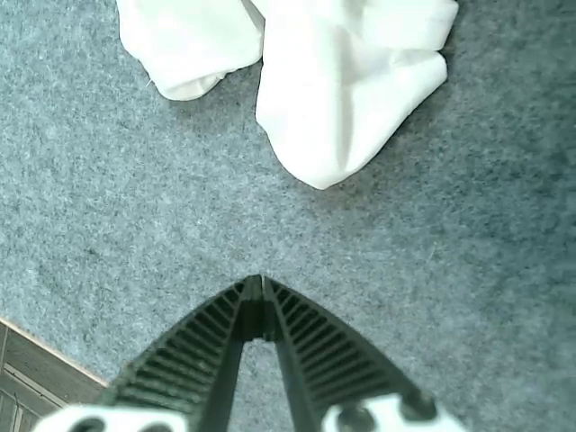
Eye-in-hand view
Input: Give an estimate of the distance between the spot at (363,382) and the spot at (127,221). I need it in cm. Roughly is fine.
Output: 20 cm
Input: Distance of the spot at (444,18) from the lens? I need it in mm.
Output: 162 mm
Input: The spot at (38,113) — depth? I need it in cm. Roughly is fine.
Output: 26 cm
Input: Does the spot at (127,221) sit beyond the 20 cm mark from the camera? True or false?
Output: true
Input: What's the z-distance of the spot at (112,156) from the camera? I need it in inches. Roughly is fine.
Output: 10 in
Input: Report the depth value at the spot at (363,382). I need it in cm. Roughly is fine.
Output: 9 cm
